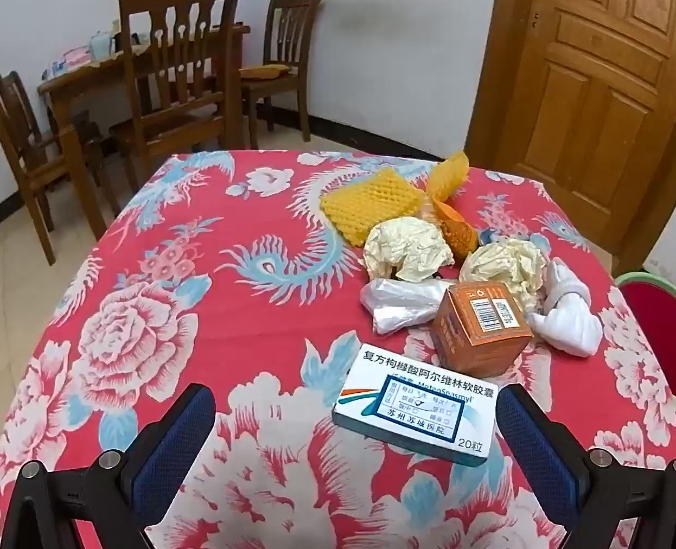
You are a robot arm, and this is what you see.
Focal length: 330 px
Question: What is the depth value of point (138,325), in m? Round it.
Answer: 0.23 meters

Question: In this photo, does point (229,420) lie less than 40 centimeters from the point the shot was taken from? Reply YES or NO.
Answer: YES

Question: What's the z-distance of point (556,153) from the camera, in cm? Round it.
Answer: 127 centimeters

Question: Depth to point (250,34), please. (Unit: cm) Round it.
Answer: 176 centimeters

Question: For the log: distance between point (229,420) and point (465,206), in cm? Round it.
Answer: 33 centimeters

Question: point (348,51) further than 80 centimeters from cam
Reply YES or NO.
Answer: YES

